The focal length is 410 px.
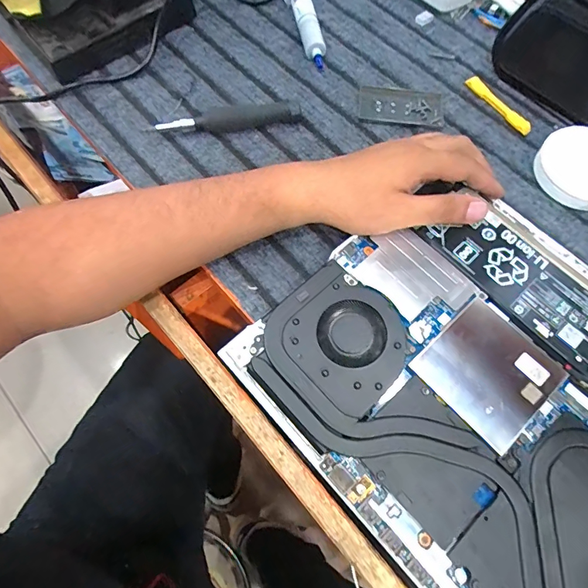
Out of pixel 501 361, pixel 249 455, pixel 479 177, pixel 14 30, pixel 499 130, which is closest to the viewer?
pixel 501 361

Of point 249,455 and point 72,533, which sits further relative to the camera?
point 249,455

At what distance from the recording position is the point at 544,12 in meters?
0.354

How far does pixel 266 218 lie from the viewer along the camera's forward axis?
0.294 m

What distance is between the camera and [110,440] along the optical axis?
0.479m

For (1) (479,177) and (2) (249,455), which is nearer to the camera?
(1) (479,177)

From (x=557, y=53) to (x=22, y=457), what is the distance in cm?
129.2

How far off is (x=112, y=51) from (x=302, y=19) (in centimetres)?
19.5

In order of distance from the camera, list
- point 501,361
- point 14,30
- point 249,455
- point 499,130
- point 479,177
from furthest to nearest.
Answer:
1. point 249,455
2. point 14,30
3. point 499,130
4. point 479,177
5. point 501,361

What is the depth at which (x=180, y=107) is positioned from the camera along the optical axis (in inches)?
15.48

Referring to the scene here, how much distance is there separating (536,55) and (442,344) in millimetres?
305

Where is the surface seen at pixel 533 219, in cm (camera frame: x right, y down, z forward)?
(20.6, -6.4, 34.9)

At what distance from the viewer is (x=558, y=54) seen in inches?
14.66

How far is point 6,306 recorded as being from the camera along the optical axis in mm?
263

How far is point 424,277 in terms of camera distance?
30.3cm

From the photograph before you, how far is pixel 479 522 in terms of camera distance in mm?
243

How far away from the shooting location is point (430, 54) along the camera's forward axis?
1.385 ft

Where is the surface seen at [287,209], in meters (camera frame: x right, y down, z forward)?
(-0.005, -0.062, 0.296)

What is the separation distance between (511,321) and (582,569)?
0.151 m

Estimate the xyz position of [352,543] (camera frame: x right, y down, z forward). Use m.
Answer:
(0.038, 0.159, 0.260)

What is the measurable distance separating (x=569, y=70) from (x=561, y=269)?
0.207 m

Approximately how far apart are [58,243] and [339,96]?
0.288 metres

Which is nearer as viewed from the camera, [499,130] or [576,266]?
[576,266]
